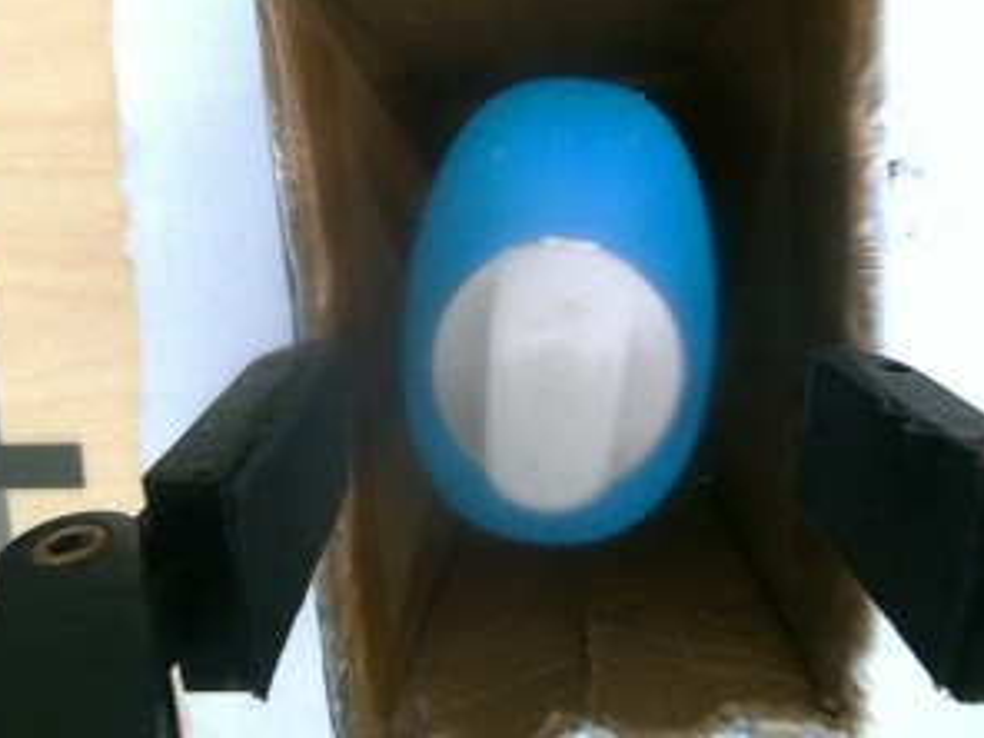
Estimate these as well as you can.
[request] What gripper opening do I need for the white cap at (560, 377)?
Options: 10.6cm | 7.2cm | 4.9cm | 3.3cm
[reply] 3.3cm
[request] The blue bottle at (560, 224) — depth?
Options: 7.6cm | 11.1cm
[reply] 11.1cm
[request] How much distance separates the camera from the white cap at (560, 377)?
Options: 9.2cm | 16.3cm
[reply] 9.2cm
